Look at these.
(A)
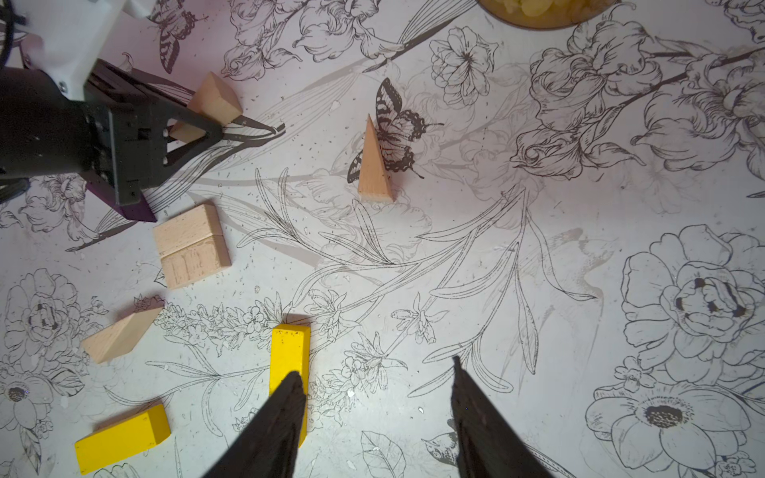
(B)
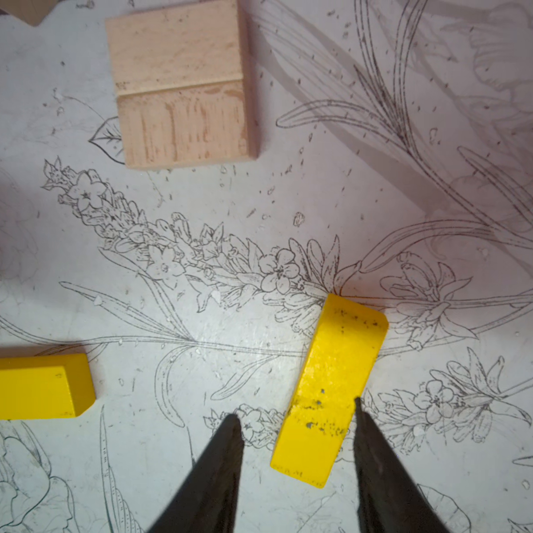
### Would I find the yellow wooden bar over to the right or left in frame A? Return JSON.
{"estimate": "left"}

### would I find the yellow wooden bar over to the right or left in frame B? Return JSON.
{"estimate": "right"}

